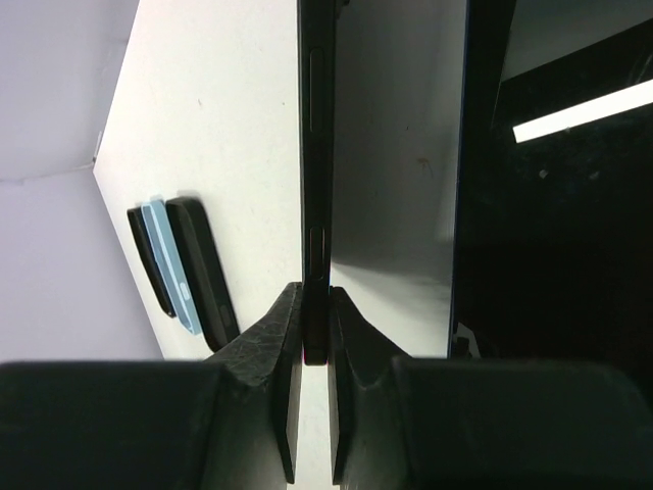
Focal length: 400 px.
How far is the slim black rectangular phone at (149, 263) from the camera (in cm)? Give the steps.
Real size: about 14.7 cm
Endpoints: (131, 208), (167, 314)
Size in the image = sqrt((167 - 131)^2 + (314 - 208)^2) = 112 px
Depth = focal length * real size / size in the image = 400 * 14.7 / 112 = 52.5 cm
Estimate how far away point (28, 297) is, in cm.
77.1
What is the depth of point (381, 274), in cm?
15.4
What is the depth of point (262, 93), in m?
0.183
